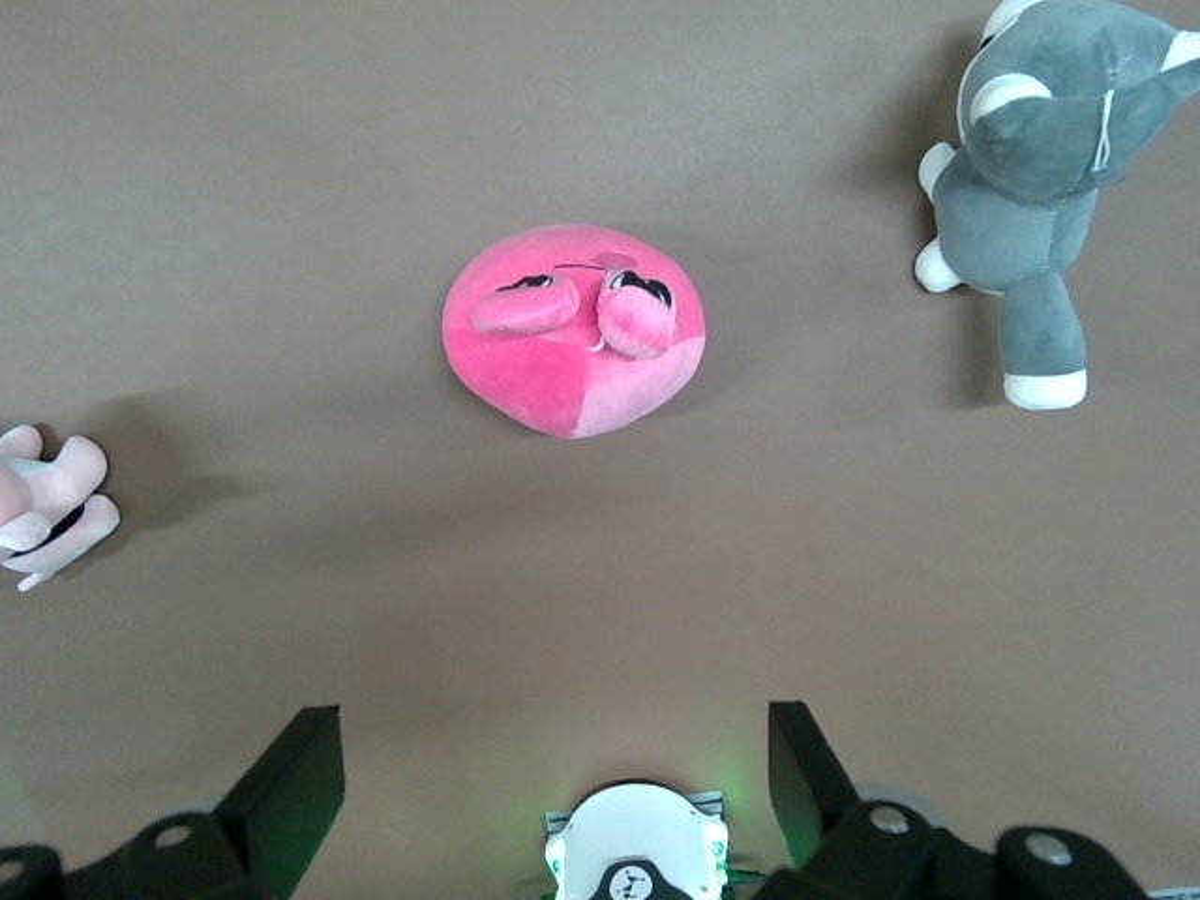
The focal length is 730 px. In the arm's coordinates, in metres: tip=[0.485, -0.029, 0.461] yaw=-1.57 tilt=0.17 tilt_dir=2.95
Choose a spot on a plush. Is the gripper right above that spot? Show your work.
Plush: pixel (572, 327)
Spot straight below the gripper: (598, 404)
Error right in the picture ≈ -0.015 m
Error up in the picture ≈ 0.055 m
Picture right, in the arm's axes = (cos(yaw), sin(yaw)) = (cos(-1.57), sin(-1.57)) = (0.001, -1.000)
Picture up, in the arm's axes = (-sin(yaw), cos(yaw)) = (1.000, 0.001)
Move = error right * picture right + error up * picture up = -0.015 * (0.001, -1.000) + 0.055 * (1.000, 0.001) = (0.055, 0.015) m
Target = tip + move = (0.485, -0.029) + (0.055, 0.015) = (0.540, -0.014) m
Length of the move = sqrt(0.055^2 + 0.015^2) = 0.057 m
Lined up (within 0.02 m)? 0.057 >= 0.02, so no
